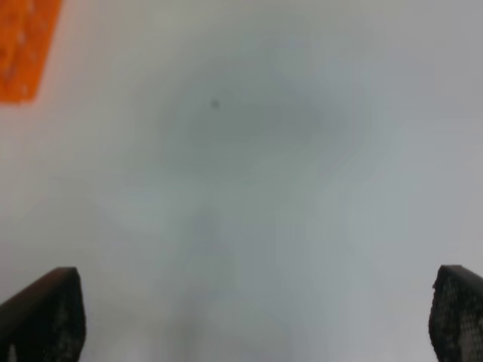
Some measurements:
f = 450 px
Compared with the fingertips, the rack at (23,45) sits off to the side by 19 centimeters to the left.
In the gripper's frame, the rack at (23,45) sits relative to its pointing line, up or down, at 3 centimeters up.
Counting only the direction the gripper points, the rack at (23,45) is ahead of the jaw tips by 30 centimeters.
